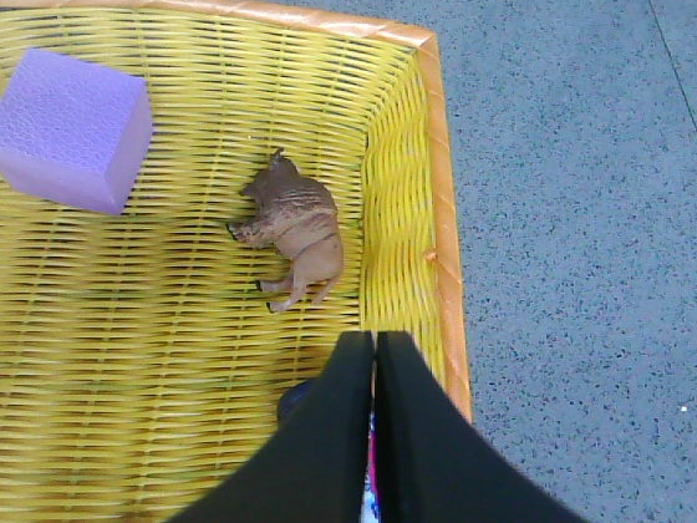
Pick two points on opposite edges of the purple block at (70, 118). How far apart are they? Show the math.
Physical span: about 7.7 cm
Edges: (47, 197), (87, 63)
Apparent span = sqrt((87 - 47)^2 + (197 - 63)^2) = 140 px
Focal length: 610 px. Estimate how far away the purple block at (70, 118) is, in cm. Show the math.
Depth = focal length * physical span / apparent span = 610 * 7.7 / 140 = 33.5 cm
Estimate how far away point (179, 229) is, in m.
0.361
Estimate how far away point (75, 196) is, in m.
0.336
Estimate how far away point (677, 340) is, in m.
0.391
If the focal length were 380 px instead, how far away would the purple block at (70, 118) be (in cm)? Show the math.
Depth = focal length * physical span / apparent span = 380 * 7.7 / 140 = 20.9 cm
